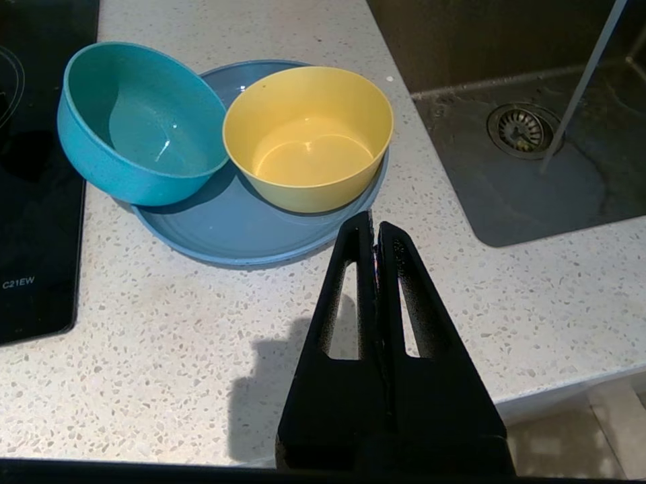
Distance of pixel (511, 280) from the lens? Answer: 30.3 centimetres
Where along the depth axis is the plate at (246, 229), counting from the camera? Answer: 31.7 centimetres
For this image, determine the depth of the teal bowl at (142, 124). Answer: 32.5 centimetres
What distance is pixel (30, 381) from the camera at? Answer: 27.5 centimetres
